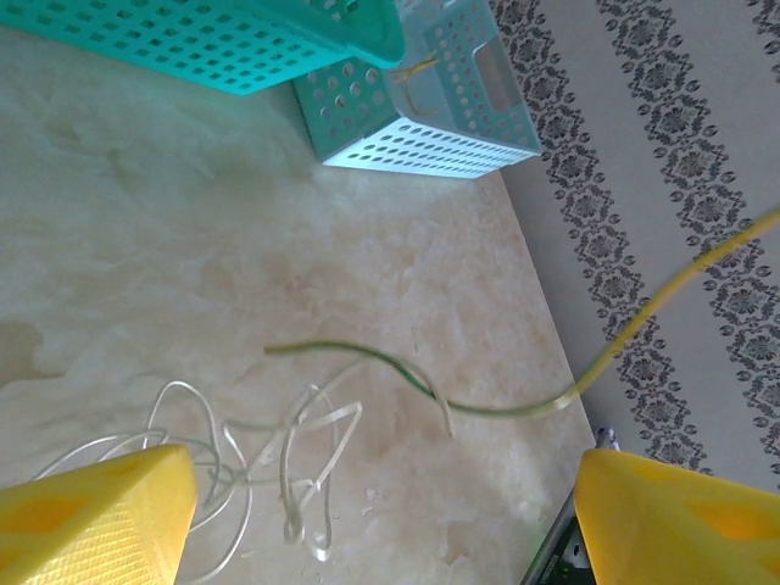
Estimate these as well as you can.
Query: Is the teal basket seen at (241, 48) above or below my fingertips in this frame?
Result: above
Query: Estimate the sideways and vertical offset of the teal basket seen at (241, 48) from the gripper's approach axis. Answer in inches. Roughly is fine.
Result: left: 3 in, then up: 3 in
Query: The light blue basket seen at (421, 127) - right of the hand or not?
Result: yes
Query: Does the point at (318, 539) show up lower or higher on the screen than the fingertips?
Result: lower
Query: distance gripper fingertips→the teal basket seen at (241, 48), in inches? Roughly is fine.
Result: 9 in
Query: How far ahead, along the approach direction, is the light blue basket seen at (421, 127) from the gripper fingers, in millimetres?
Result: 272 mm
